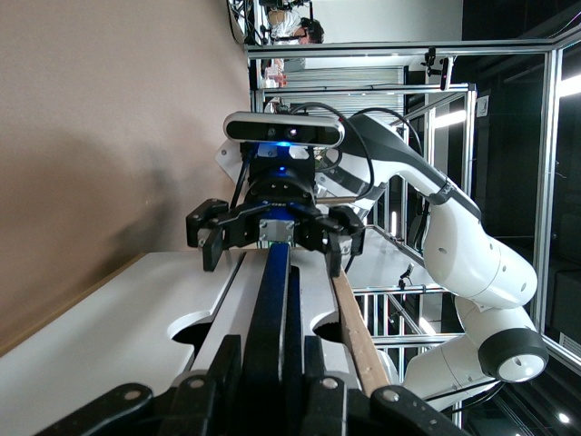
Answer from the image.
> whats the distance to the black bar at [271, 317] from the gripper fingers
Report lengths in meters. Return JSON.
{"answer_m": 0.020}
